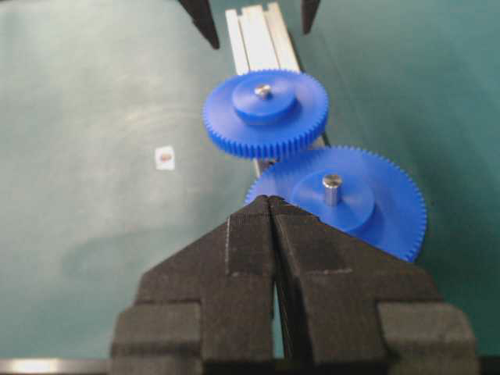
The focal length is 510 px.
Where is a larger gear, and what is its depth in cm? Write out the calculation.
Pixel: (351, 203)
Edge pixels: (273, 165), (425, 219)
Span in pixels = sqrt((425 - 273)^2 + (219 - 165)^2) = 161 px
Actual span ≈ 11.8 cm
Distance = focal length * actual span / span in pixels = 510 * 11.8 / 161 = 37.4 cm
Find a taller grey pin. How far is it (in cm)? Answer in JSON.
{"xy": [333, 187], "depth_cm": 33.2}
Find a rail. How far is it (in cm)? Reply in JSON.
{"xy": [258, 30], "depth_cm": 57.0}
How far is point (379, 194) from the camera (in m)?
0.360
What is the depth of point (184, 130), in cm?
51.5
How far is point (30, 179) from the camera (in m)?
0.498
